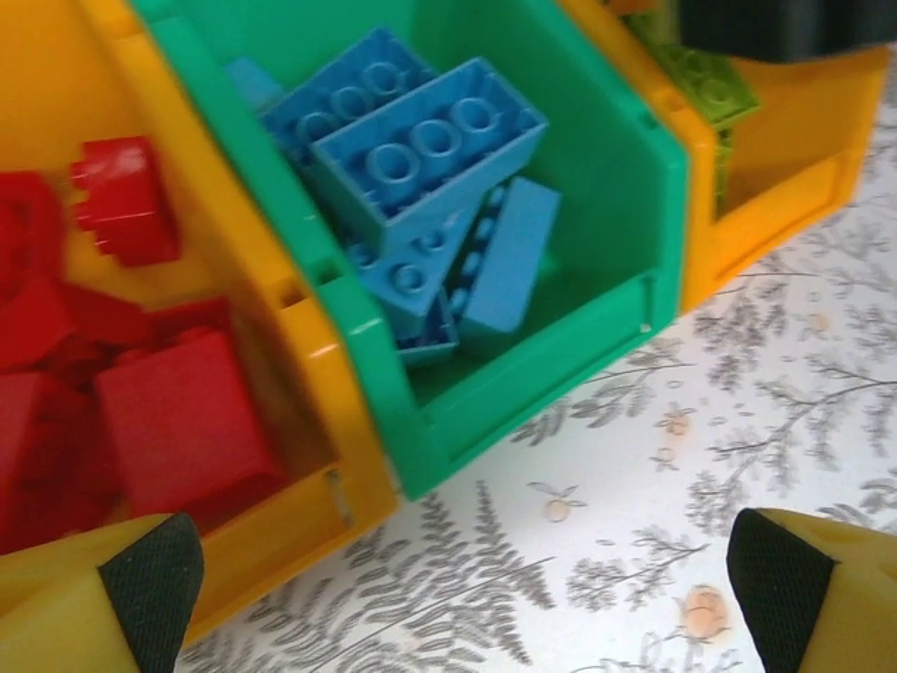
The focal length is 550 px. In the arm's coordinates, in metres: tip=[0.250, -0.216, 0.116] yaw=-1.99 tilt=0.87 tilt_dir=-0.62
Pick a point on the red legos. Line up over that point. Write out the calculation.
Red legos: pixel (184, 422)
Where the gripper would land: (395, 551)
Gap right in the picture ≈ -0.065 m
Gap up in the picture ≈ 0.032 m
Picture right, in the arm's axes = (cos(yaw), sin(yaw)) = (cos(-1.99), sin(-1.99)) = (-0.407, -0.913)
Picture up, in the arm's axes = (-sin(yaw), cos(yaw)) = (0.913, -0.407)
Move = gap right * picture right + gap up * picture up = -0.065 * (-0.407, -0.913) + 0.032 * (0.913, -0.407) = (0.056, 0.046) m
New position = tip + move = (0.250, -0.216) + (0.056, 0.046) = (0.306, -0.170) m
Length of the move = sqrt(0.056^2 + 0.046^2) = 0.072 m
Lined up before the move (within 0.02 m)? 0.072 >= 0.02, so no
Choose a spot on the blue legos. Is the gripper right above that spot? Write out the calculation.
Blue legos: pixel (428, 156)
Where the gripper would land: (395, 551)
Gap right in the picture ≈ -0.004 m
Gap up in the picture ≈ 0.100 m
Picture right, in the arm's axes = (cos(yaw), sin(yaw)) = (cos(-1.99), sin(-1.99)) = (-0.407, -0.913)
Picture up, in the arm's axes = (-sin(yaw), cos(yaw)) = (0.913, -0.407)
Move = gap right * picture right + gap up * picture up = -0.004 * (-0.407, -0.913) + 0.100 * (0.913, -0.407) = (0.093, -0.037) m
New position = tip + move = (0.250, -0.216) + (0.093, -0.037) = (0.343, -0.253) m
Length of the move = sqrt(0.093^2 + (-0.037)^2) = 0.100 m
Lined up (within 0.02 m)? 0.100 >= 0.02, so no
